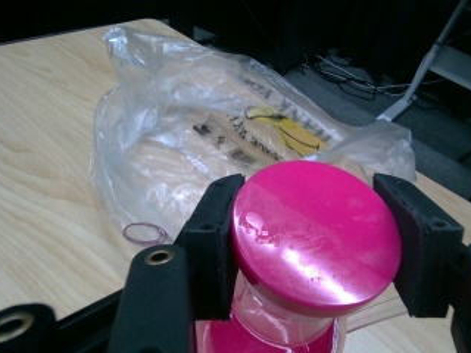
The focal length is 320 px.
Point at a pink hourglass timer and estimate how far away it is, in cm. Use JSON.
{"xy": [317, 240], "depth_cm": 7.4}
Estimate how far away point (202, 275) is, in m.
0.071
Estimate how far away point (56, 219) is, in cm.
29.2
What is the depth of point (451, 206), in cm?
43.3
